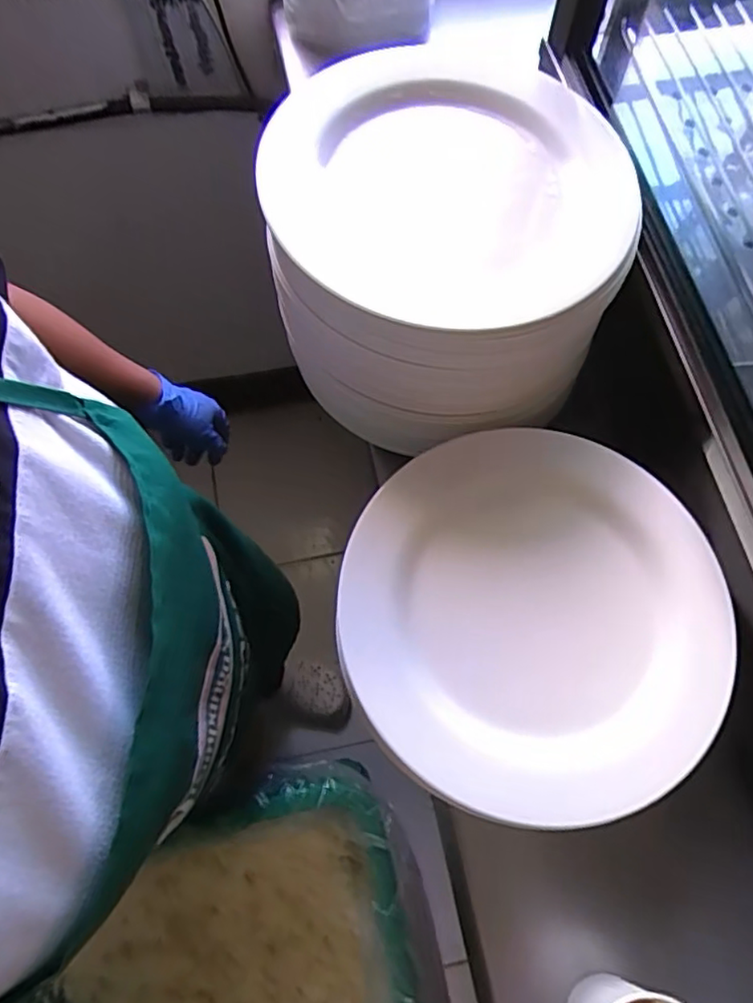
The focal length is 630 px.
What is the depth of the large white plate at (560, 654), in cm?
40.5
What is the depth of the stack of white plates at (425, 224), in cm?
47.2
